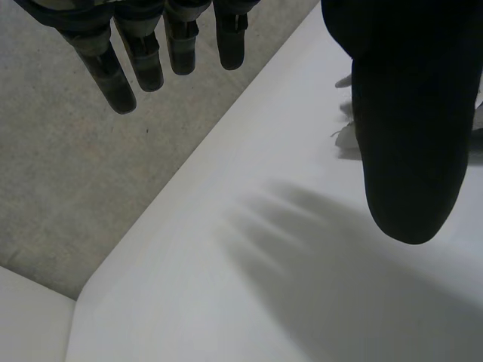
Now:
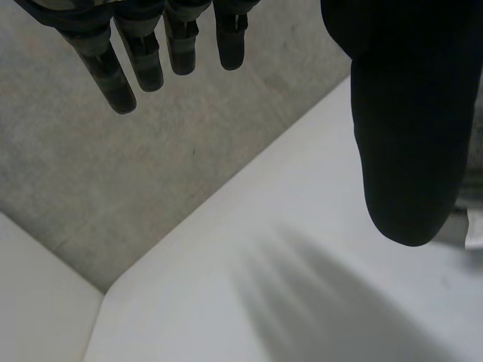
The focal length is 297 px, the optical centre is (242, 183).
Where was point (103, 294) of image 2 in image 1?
[74, 300]
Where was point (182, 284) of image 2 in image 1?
[158, 267]
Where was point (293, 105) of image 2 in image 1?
[244, 67]
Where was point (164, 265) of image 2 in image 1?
[136, 253]
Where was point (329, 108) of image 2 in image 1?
[281, 63]
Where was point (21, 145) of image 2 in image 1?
out of view
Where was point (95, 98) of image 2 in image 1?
[19, 83]
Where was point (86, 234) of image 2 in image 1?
[41, 239]
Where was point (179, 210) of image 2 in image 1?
[142, 195]
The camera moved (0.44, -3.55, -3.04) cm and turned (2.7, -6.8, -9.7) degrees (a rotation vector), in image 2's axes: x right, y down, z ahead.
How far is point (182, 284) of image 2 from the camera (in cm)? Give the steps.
Match in image 1: (158, 267)
Lens distortion: small
Without the rotation = (158, 267) rotated by (-2.7, 6.8, 9.7) degrees = (180, 267)
Shift in y = 267 - 284 = -17 px
Pixels from centre = 267 - 183 = 84 px
Depth = (focal length * move down - pixels from centre * move ahead) / shift = (297 * (-3.55) - 84 * (-3.04)) / (-17) = (-1054.35 - (-255.36)) / (-17) = -798.99 / (-17) = 47.0 cm
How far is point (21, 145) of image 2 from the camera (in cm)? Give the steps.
Match in image 1: out of view, so can't triangulate
Depth ≈ 56.4 cm
